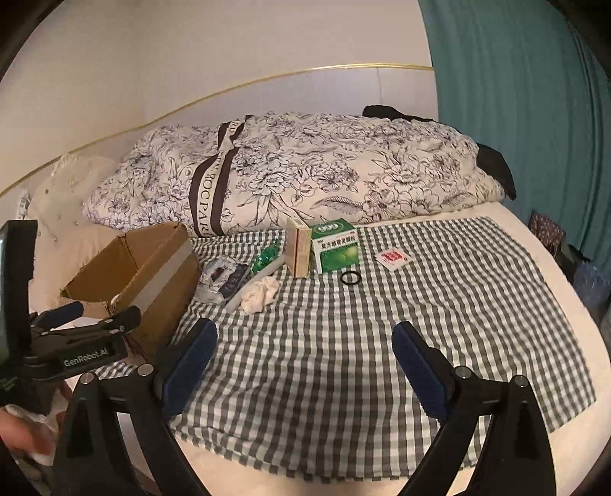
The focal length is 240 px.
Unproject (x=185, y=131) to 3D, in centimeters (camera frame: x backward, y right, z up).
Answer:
(-97.5, -61.7, 64.2)

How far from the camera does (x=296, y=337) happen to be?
338 millimetres

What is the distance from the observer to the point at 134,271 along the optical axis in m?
0.51

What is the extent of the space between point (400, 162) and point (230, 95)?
1187mm

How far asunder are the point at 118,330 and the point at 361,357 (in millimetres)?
283

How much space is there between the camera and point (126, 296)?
0.856 ft

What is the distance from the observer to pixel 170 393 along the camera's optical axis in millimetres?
62

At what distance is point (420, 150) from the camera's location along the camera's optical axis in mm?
623

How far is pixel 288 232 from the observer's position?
1.571ft

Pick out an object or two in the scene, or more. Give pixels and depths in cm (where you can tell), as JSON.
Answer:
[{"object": "green packet", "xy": [265, 257], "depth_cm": 50.2}, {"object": "silver pouch", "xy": [221, 278], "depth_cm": 45.7}, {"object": "crumpled white tissue", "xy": [260, 293], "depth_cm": 39.5}, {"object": "brown carton", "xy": [297, 247], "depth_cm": 43.8}, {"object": "green medicine box", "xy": [335, 243], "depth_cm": 44.4}, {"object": "teal curtain", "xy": [516, 114]}]

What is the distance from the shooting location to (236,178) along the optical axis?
676mm

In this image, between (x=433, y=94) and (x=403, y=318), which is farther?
(x=433, y=94)

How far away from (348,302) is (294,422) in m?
0.22

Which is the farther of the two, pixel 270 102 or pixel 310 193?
pixel 270 102

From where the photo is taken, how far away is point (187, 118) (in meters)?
1.30

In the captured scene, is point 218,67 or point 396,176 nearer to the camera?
point 396,176

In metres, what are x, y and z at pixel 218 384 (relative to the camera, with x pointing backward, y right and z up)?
(-0.281, -0.123, -0.179)

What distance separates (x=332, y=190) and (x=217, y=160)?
0.41m
